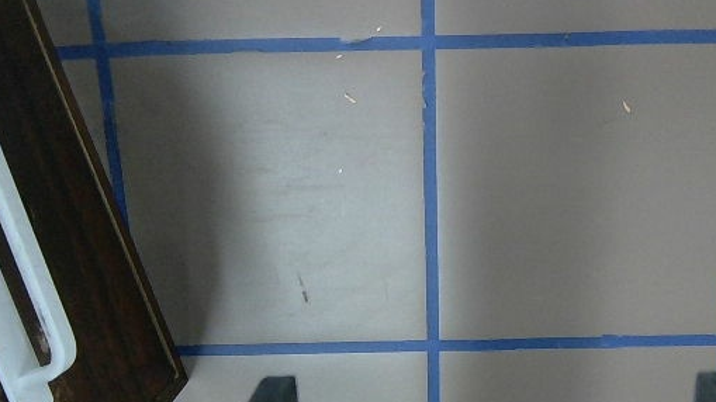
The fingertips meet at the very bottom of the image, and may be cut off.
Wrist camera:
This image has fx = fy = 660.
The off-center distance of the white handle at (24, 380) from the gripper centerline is 24.0 cm to the left.
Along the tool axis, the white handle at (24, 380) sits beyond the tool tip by 17.2 cm.
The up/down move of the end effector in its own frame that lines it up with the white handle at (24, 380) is 8.0 cm down.
